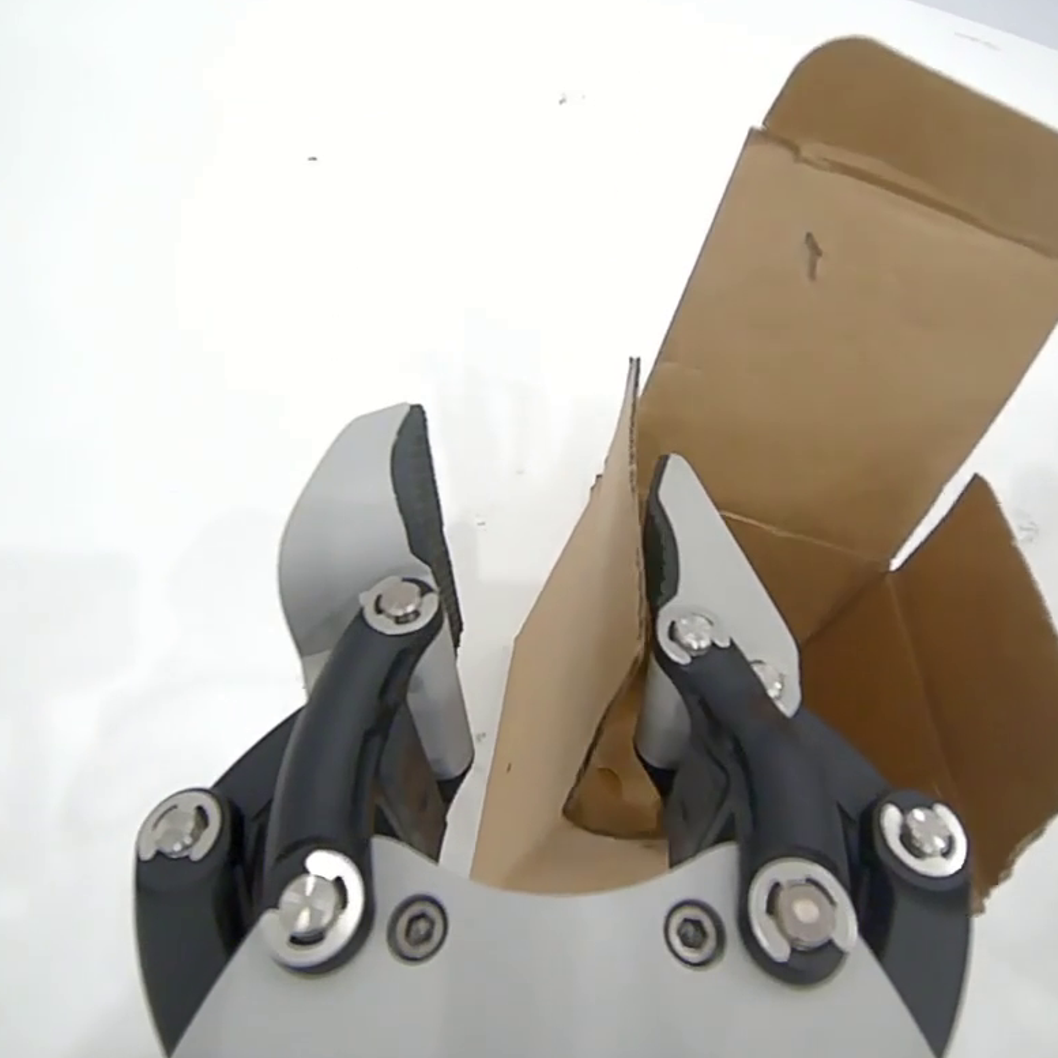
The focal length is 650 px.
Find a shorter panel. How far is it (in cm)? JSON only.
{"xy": [996, 682], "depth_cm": 12.1}
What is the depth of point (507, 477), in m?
0.23
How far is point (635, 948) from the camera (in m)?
0.06
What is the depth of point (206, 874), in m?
0.06
